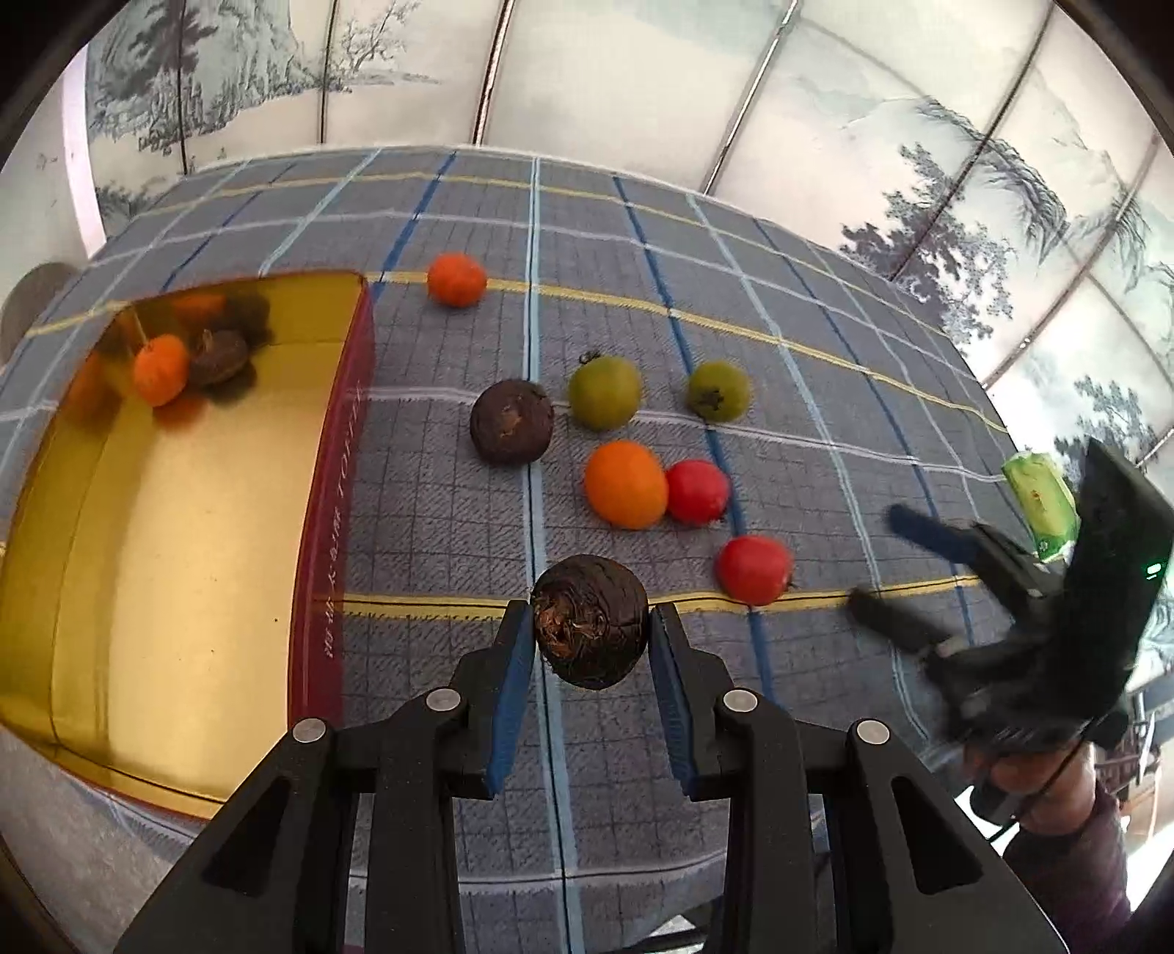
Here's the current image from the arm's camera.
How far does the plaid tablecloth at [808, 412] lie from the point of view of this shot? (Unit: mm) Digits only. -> 297
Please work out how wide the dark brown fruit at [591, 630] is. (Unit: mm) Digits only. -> 29
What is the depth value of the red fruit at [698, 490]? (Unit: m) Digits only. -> 0.20
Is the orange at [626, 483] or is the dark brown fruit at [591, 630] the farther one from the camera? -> orange
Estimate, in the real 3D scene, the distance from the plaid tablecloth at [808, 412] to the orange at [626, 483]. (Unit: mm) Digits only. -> 190
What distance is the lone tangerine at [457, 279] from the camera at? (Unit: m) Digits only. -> 0.24
